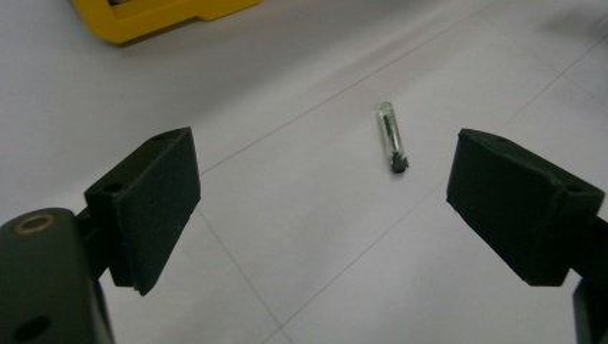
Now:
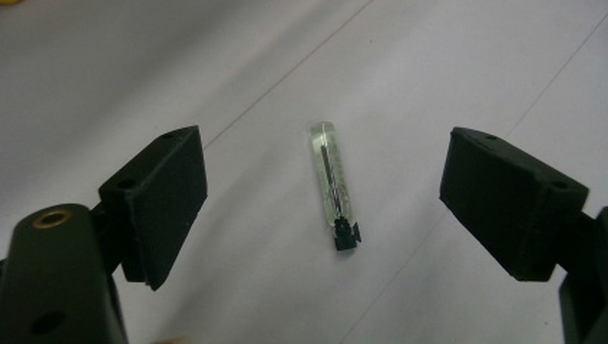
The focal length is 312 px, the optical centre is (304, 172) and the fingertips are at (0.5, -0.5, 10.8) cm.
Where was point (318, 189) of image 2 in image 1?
[381, 140]
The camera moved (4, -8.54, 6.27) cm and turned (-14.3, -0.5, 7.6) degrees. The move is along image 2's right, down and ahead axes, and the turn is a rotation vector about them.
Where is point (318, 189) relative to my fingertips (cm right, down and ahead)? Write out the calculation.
Same point in image 1: (381, 140)
Lens distortion: small
Corrected for the turn = (381, 140) rotated by (14.3, 0.5, -7.6) degrees = (378, 46)
Parallax in y = 46 - 189 = -143 px
Pixels from centre = 46 - 172 = -126 px
Depth = (focal length · move down - pixels from centre · move ahead) / parallax = (312 · (-8.54) - (-126) · 6.27) / (-143) = (-2664.48 - (-790.02)) / (-143) = -1874.46 / (-143) = 13.1 cm
Right of the camera = (x - centre x) · depth / focal length = (318 - 304) · 13.1 / 312 = 0.6 cm
Down from the camera = (y - centre y) · depth / focal length = (189 - 172) · 13.1 / 312 = 0.7 cm
From the fingertips = (right, down, depth) - fingertips = (0.6, 0.7, 13.1) - (0.5, -0.5, 10.8) = (0.1, 1.2, 2.3) cm
Between the fingers? no
